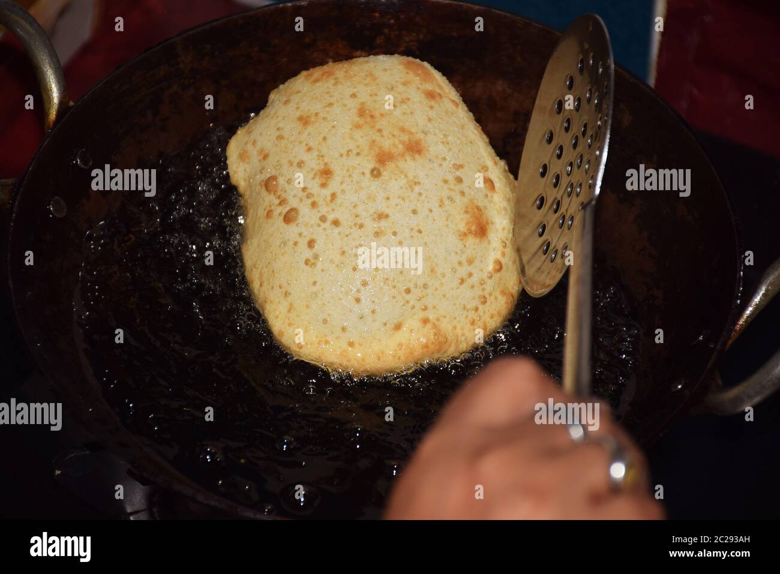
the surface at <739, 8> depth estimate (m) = 0.739
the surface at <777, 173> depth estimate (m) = 0.660
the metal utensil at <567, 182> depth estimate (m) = 0.529
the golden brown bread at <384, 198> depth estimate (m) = 0.572
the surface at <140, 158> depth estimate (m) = 0.610
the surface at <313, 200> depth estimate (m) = 0.577
